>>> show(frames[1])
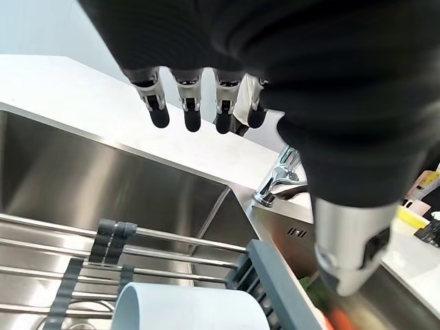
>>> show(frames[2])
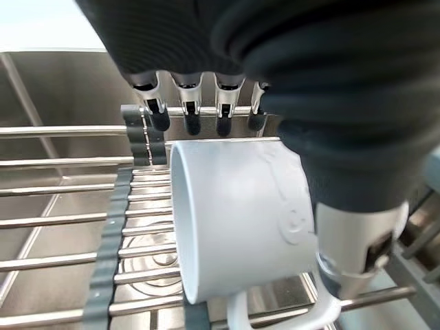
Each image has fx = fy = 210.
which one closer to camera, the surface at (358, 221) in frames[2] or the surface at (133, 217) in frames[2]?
the surface at (358, 221) in frames[2]
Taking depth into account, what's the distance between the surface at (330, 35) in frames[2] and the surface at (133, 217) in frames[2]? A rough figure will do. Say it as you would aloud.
one hundred seventy-three millimetres
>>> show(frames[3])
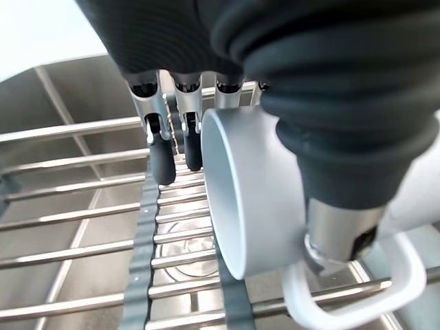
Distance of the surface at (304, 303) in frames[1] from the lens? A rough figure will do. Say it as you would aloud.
two hundred sixteen millimetres
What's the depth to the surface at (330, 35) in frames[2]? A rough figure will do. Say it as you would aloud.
forty-two millimetres
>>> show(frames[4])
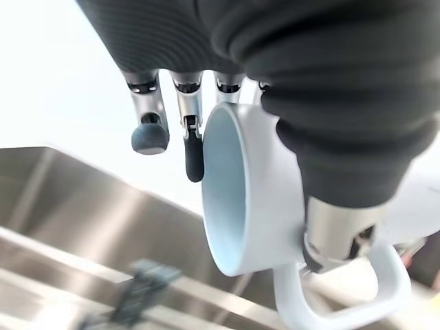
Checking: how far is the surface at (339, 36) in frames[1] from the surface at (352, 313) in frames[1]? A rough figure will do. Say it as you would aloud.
five hundred fifty-nine millimetres
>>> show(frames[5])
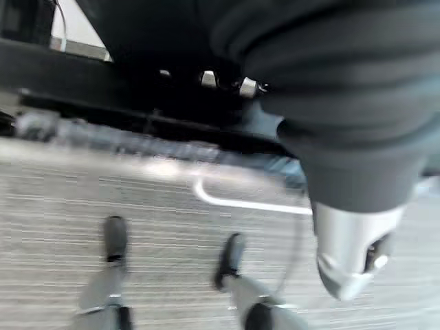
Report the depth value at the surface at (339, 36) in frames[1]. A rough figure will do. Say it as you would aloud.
forty-one millimetres
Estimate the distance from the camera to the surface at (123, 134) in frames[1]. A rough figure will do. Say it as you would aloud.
four hundred seventeen millimetres
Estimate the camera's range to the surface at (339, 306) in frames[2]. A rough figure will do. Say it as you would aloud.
ninety-five millimetres
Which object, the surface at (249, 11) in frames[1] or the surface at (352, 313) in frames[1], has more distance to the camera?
the surface at (352, 313) in frames[1]
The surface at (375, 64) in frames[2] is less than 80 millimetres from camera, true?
yes
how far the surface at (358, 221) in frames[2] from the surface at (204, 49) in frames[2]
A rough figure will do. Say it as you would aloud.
sixty-eight millimetres
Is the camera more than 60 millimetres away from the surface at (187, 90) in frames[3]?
yes
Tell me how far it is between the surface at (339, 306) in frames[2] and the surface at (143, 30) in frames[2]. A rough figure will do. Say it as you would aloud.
one hundred thirty millimetres
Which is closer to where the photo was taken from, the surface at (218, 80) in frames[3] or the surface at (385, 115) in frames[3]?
the surface at (385, 115) in frames[3]
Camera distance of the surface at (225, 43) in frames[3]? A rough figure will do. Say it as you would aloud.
fifty-four millimetres
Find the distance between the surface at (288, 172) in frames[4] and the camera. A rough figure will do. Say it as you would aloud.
eighty-four millimetres
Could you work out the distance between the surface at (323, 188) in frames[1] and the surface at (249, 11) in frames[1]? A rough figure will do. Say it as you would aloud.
forty-eight millimetres
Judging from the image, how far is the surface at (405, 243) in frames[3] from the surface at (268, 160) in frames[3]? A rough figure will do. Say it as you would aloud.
seventy-four millimetres
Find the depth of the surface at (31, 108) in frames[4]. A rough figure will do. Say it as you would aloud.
three hundred ninety-two millimetres
